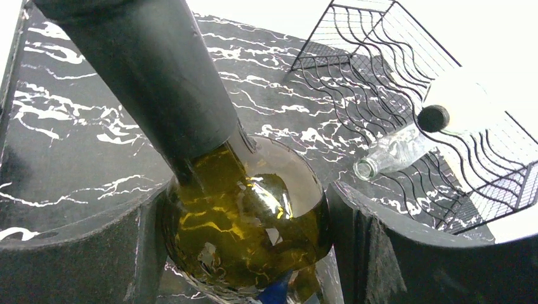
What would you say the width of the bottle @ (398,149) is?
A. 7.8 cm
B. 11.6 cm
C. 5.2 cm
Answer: C
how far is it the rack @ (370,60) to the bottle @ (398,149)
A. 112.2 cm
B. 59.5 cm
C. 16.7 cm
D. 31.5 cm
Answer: D
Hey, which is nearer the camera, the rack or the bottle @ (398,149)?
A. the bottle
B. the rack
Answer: A
